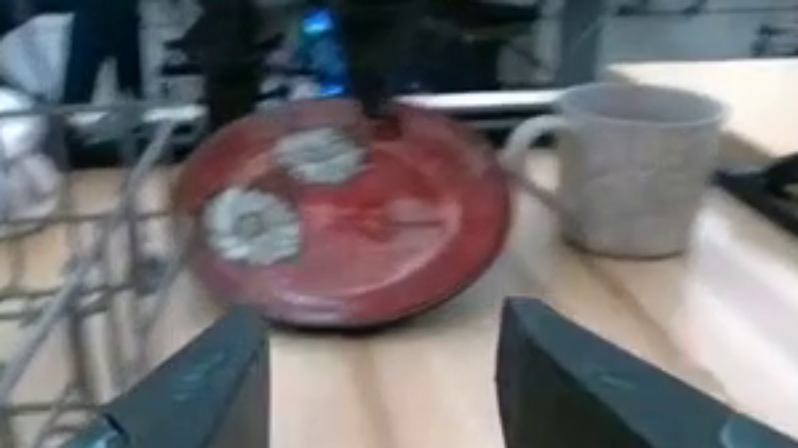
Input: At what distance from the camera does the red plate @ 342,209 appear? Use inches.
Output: 21.1 in
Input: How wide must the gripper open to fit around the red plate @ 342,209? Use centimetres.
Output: 19.7 cm
